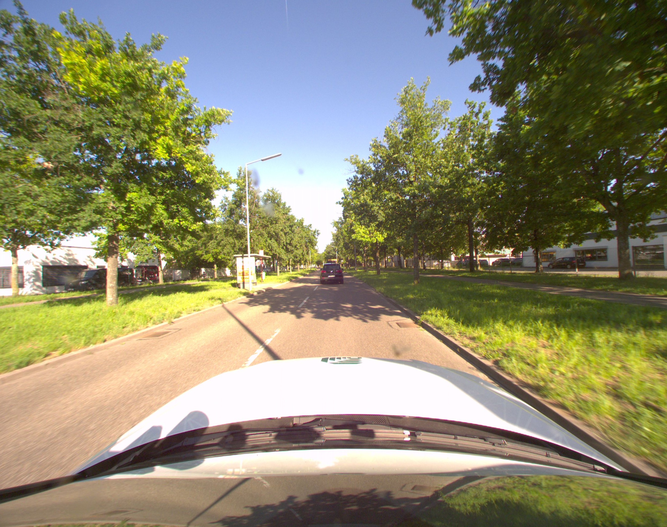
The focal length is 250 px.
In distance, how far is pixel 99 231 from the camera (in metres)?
7.75

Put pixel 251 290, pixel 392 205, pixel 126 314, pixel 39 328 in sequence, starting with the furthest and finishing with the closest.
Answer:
pixel 251 290
pixel 392 205
pixel 126 314
pixel 39 328

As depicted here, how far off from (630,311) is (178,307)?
42.8 feet

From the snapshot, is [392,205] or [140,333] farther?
[392,205]

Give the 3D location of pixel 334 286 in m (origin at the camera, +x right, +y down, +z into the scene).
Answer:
(-0.25, 1.72, 18.14)

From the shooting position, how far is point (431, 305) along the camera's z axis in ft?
25.6

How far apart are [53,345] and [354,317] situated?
21.0 ft

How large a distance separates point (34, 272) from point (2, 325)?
23512mm

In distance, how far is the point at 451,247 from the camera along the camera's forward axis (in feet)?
120

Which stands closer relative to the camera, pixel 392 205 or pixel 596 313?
pixel 596 313

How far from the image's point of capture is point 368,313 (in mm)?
7759

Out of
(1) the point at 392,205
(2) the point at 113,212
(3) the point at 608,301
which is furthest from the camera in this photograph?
(1) the point at 392,205

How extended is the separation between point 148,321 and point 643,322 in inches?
455

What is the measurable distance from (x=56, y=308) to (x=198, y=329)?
8676 mm

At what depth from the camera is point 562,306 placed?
683cm

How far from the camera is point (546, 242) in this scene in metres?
18.5

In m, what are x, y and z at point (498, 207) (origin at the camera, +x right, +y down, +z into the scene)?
(8.44, -2.86, 13.18)

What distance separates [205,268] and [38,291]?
67.9 feet

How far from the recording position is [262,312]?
8.55 m

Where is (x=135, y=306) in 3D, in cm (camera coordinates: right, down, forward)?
(-775, 167, 957)

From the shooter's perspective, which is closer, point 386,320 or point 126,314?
point 386,320

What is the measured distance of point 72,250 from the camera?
2536 centimetres

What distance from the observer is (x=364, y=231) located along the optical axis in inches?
973
